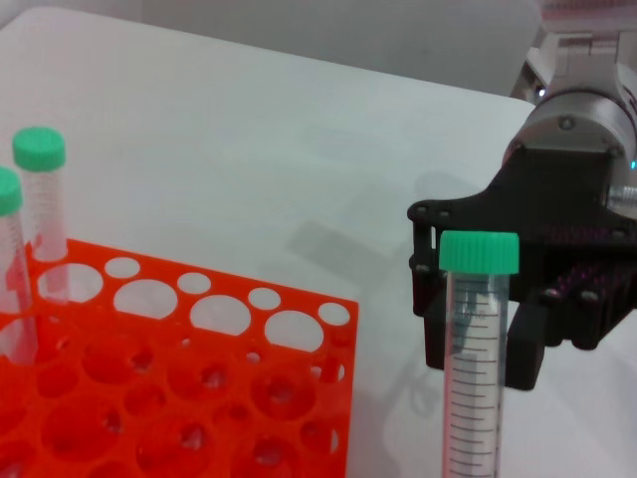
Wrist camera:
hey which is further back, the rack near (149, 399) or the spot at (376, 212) The spot at (376, 212).
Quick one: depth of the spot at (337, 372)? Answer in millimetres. Approximately 313 mm.
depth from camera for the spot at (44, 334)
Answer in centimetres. The depth is 29.4 cm.
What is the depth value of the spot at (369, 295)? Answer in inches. The spot at (369, 295) sits about 17.0 in away.
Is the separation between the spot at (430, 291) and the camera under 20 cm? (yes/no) no
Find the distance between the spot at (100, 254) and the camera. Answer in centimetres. Looks like 32.7 cm.
